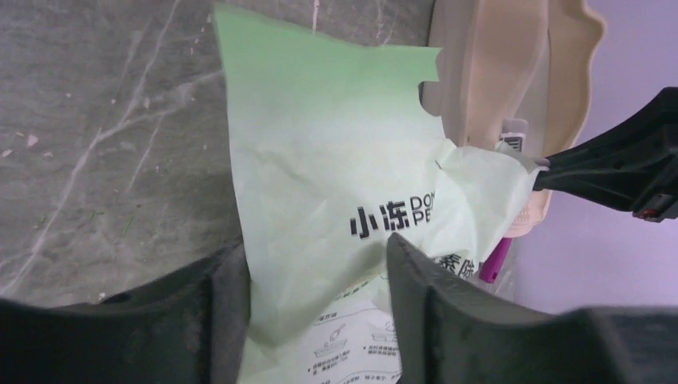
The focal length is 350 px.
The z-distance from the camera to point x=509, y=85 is 363 millimetres.
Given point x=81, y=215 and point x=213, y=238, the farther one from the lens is point x=213, y=238.
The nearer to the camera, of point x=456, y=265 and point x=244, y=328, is point x=244, y=328.
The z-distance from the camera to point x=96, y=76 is 215 millimetres.
